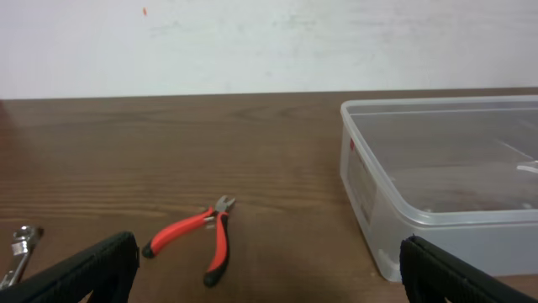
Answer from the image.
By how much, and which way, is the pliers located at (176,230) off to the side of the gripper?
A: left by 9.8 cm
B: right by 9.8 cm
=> A: left by 9.8 cm
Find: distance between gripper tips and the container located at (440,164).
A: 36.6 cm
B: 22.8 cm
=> A: 36.6 cm
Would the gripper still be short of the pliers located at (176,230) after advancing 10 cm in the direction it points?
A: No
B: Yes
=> B: Yes
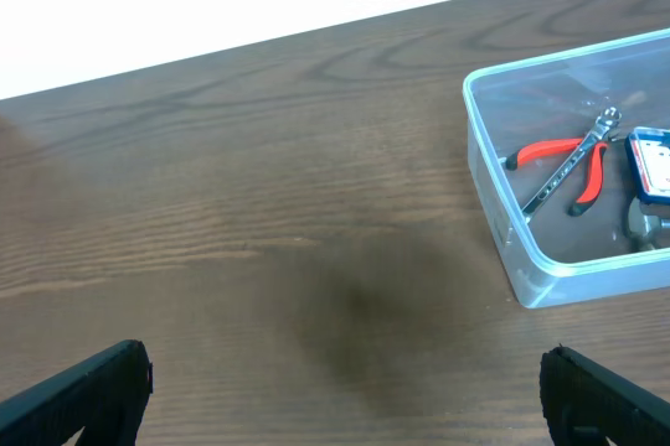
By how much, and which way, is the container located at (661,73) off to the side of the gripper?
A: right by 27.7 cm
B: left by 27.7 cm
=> A: right by 27.7 cm
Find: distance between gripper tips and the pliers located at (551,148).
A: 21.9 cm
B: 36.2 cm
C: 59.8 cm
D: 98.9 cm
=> B: 36.2 cm
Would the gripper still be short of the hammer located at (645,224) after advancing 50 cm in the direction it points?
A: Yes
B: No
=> B: No
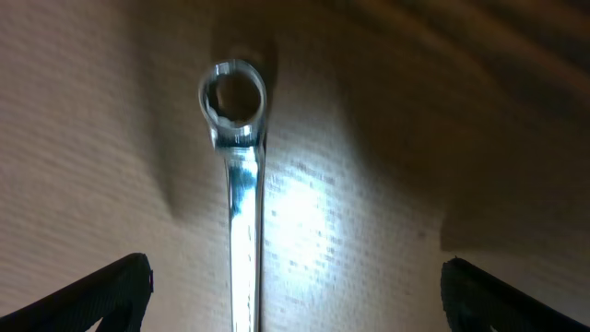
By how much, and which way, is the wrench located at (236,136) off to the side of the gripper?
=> Left by 1.9 cm.
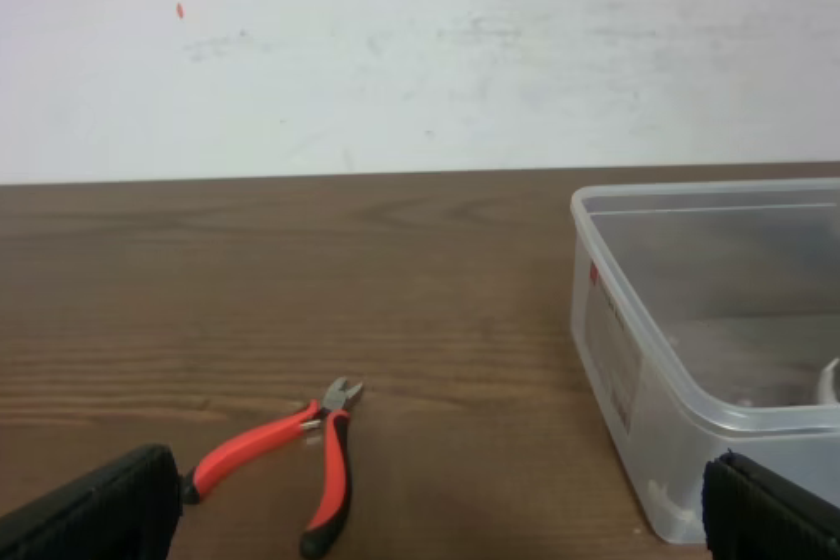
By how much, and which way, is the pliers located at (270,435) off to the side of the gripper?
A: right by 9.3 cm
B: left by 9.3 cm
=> B: left by 9.3 cm
